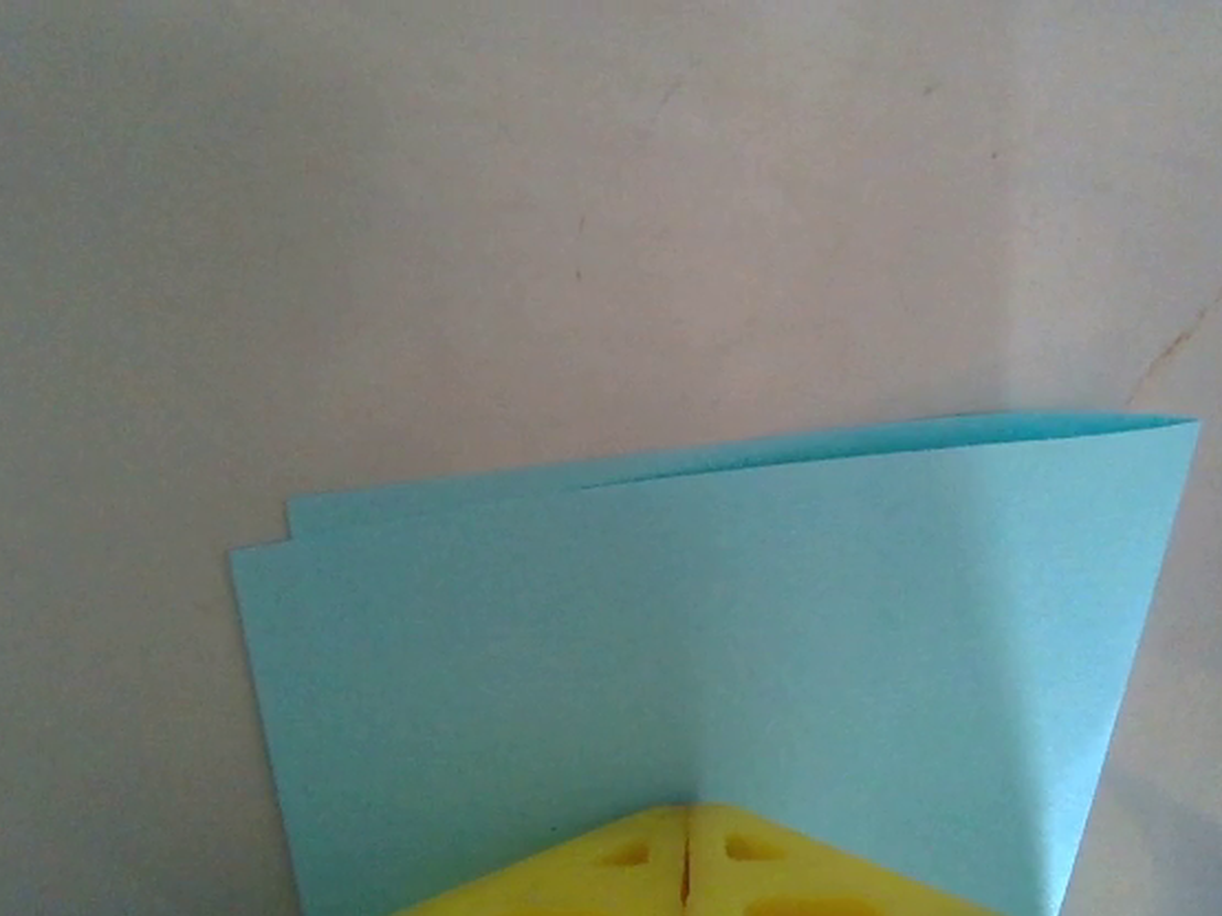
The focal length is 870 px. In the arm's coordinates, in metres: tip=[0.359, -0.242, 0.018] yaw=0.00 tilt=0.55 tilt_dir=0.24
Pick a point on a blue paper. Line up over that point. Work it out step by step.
Blue paper: pixel (873, 650)
Spot straight below the gripper: (684, 849)
Offset right in the image ≈ 0.024 m
Offset up in the image ≈ 0.019 m
Image right, in the arm's axes = (cos(yaw), sin(yaw)) = (cos(0.00), sin(0.00)) = (1.000, 0.000)
Image up, in the arm's axes = (-sin(yaw), cos(yaw)) = (0.000, 1.000)
Move = offset right × image right + offset up × image up = 0.024 × (1.000, 0.000) + 0.019 × (0.000, 1.000) = (0.024, 0.019) m
Goal = tip + move = (0.359, -0.242) + (0.024, 0.019) = (0.383, -0.223) m
Length of the move = √(0.024² + 0.019²) = 0.031 m
Lined up already (within 0.02 m)? 0.031 ≥ 0.02, so no
